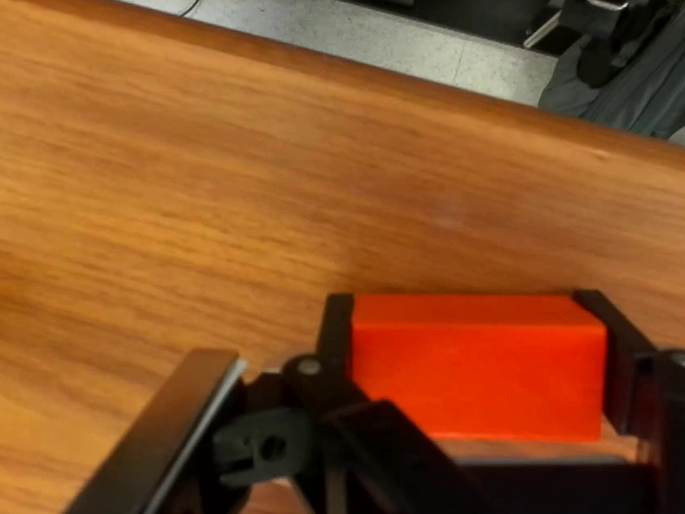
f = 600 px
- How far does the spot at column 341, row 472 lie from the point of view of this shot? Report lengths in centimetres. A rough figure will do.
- About 10 cm.
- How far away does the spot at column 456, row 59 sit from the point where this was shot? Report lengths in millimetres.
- About 926 mm.
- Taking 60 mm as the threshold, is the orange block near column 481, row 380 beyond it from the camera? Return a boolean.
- True
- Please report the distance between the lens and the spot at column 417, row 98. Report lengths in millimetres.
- About 165 mm.
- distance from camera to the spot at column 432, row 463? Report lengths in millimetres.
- About 85 mm.
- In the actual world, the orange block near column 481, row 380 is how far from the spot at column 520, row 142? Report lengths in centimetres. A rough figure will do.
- About 7 cm.
